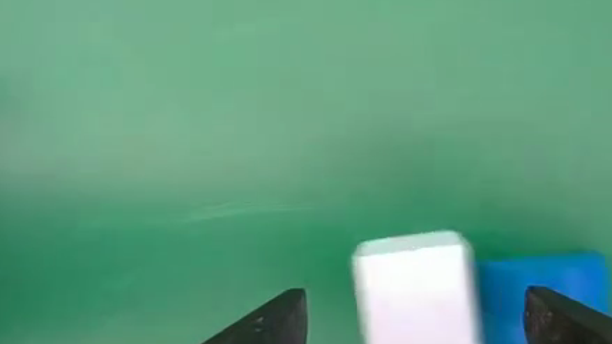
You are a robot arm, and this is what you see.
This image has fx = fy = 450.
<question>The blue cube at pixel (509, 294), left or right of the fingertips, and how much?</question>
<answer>2.9 cm right</answer>
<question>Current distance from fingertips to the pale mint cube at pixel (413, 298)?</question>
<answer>around 0.9 cm</answer>
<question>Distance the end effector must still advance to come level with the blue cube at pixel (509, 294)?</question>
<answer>around 1.7 cm</answer>
